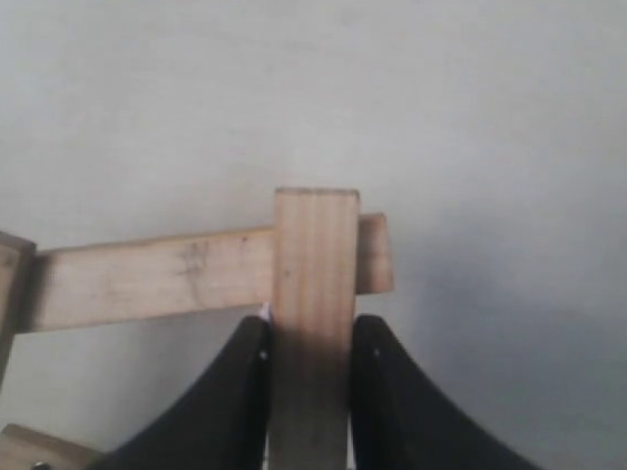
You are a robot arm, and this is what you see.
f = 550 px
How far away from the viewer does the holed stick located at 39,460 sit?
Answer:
195 mm
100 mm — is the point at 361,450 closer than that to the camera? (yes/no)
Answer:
yes
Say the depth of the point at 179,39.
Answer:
177 mm
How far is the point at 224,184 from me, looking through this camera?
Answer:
186 mm
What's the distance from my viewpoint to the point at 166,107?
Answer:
181 mm
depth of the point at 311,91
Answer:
183 mm
